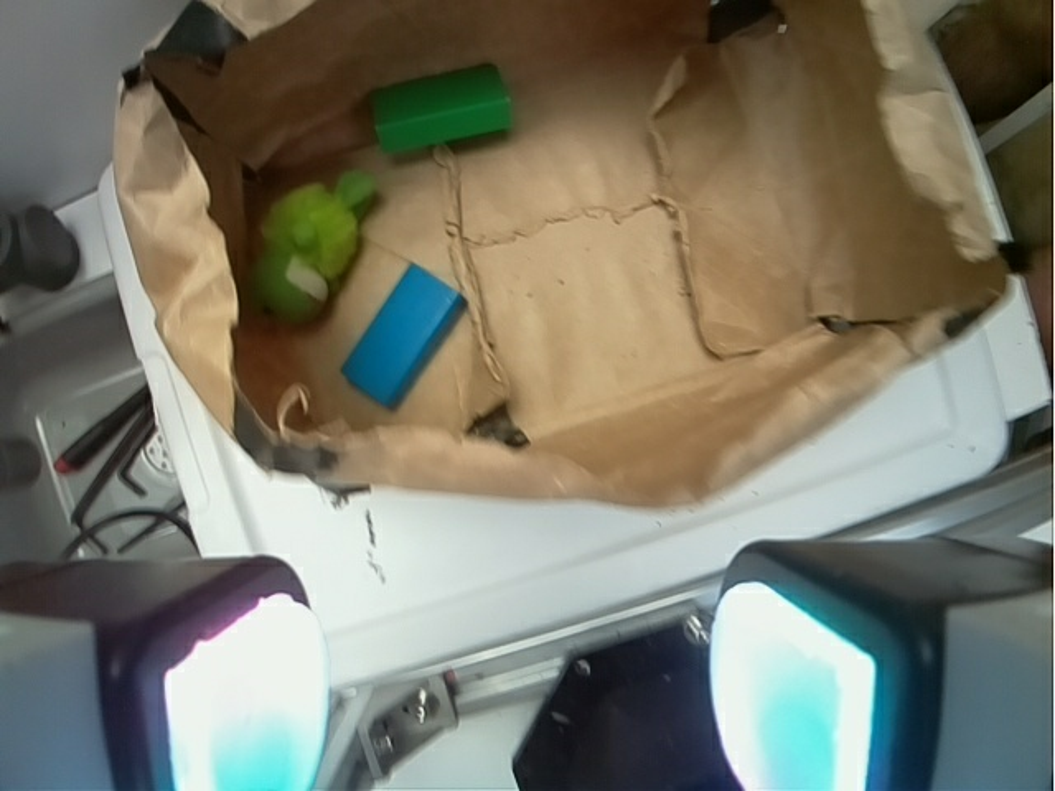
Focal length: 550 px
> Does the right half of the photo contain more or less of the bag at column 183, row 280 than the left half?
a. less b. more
a.
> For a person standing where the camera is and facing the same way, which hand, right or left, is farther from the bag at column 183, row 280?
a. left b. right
b.
